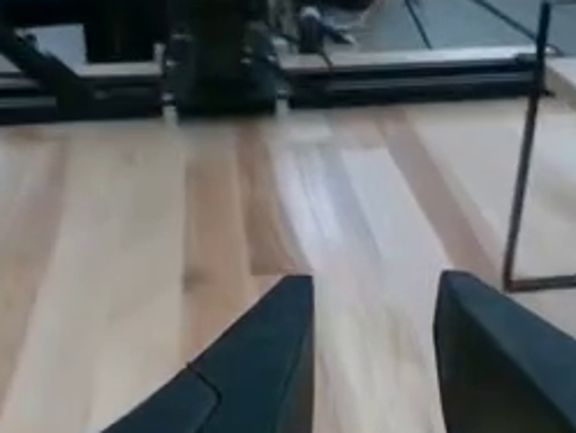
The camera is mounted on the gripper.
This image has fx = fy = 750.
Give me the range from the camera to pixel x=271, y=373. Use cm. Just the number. 7.4
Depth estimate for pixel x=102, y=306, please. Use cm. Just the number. 45.6
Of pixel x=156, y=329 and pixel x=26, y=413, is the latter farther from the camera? nope
